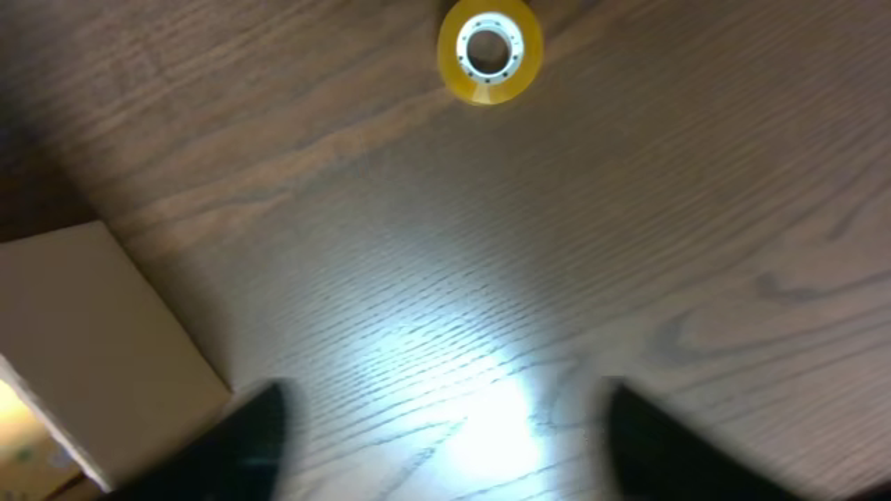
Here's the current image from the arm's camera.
How far does the TCP still need to travel forward to reach the level of the tape roll? No need to be exact. -> 18 centimeters
Gripper-to-tape roll alignment offset, please. No need to be exact. -> Right 2 centimeters and up 5 centimeters
